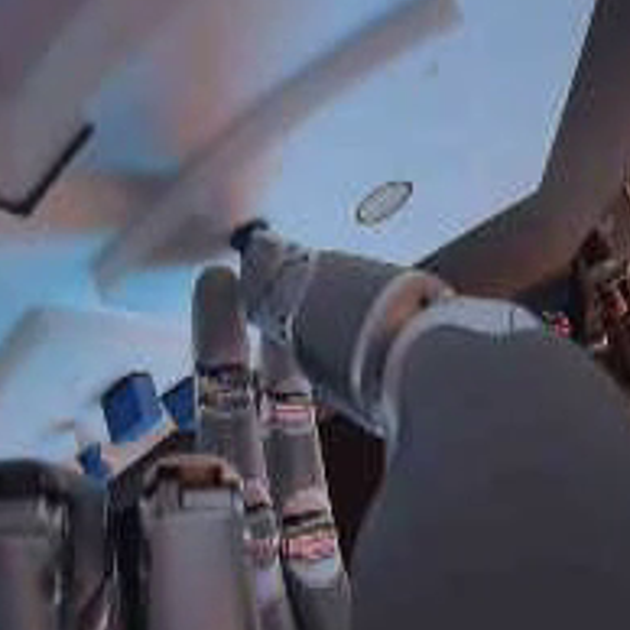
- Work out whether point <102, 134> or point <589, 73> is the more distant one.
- point <589, 73>
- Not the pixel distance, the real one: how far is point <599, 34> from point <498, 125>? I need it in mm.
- about 47 mm
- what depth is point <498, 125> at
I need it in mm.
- about 155 mm
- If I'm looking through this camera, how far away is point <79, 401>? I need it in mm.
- about 174 mm
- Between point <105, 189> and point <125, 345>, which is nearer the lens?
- point <105, 189>
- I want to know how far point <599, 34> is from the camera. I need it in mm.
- about 126 mm
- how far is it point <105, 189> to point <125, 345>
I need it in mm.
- about 73 mm
